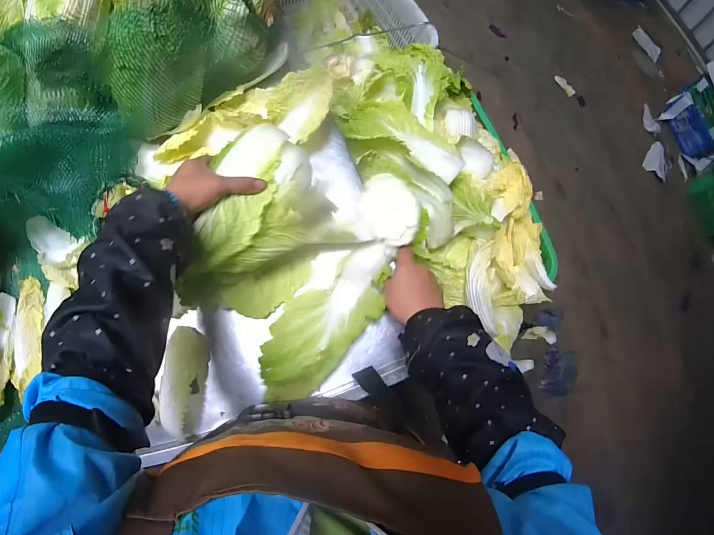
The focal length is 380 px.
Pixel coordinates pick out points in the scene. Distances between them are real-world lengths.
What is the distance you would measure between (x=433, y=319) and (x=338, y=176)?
0.278 m

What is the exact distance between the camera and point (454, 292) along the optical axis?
2.427ft

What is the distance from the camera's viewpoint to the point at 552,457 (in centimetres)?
28.2

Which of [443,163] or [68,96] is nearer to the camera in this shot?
[68,96]

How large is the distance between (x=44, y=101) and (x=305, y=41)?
97.7cm

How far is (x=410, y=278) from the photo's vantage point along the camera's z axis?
493 mm

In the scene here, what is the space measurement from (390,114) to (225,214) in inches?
17.46

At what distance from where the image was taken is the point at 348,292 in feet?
1.728

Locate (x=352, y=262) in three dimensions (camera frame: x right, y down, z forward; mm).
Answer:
(-7, -6, 542)

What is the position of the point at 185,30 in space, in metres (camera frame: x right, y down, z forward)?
(-0.223, -0.308, 0.393)

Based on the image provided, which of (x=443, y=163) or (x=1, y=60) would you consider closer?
(x=1, y=60)

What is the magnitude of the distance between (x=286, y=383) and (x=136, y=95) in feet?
1.453

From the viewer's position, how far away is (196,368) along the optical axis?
49.6 cm

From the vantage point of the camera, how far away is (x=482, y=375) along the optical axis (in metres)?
0.373

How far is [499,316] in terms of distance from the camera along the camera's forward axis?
0.726 metres

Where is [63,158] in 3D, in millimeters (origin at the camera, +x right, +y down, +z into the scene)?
(-429, -150, 422)

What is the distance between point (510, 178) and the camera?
0.763 m

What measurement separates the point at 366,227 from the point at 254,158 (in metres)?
0.189

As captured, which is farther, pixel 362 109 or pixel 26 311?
pixel 362 109

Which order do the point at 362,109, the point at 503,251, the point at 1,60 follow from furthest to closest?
the point at 503,251 → the point at 362,109 → the point at 1,60

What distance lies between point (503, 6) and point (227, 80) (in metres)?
2.075

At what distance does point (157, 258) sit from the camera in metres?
0.309

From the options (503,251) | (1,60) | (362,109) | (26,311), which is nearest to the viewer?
(1,60)
